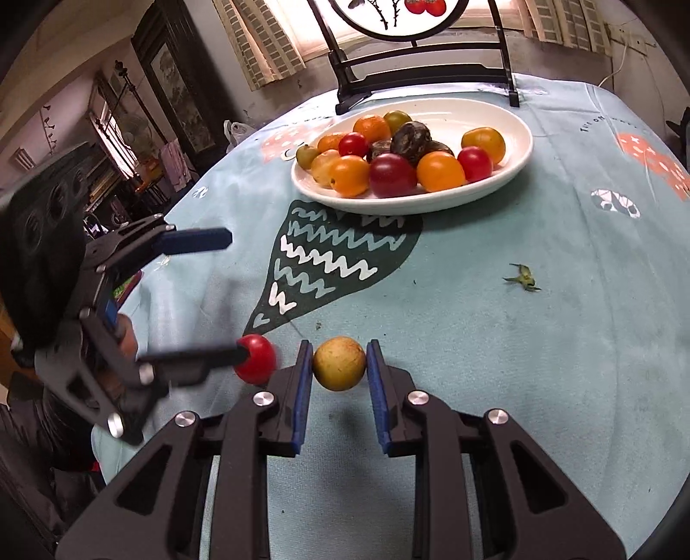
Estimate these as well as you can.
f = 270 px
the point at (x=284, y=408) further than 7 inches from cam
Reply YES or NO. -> NO
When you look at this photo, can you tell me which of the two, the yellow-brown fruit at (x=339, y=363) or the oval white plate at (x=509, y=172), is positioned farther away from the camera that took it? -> The oval white plate
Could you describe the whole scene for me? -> A table covered with a patterned blue-green cloth holds a white plate of small round fruits in red, orange, yellow and dark shades. In front, one black gripper holds a yellow-brown fruit while another gripper on the left is next to a red one. Behind the table are a black metal chair back, a bright window with curtains, and a room stretching off to the left.
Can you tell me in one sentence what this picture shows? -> A gripper holds a small yellow-brown round fruit above a table with a blue-green cloth, with a plate of colourful small fruits behind it.
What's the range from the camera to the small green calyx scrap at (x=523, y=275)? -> 5.2 inches
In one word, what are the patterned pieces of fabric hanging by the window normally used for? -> Shading
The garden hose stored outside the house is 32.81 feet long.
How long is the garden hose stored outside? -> 32.81 feet
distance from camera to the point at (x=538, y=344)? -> 4.2 inches
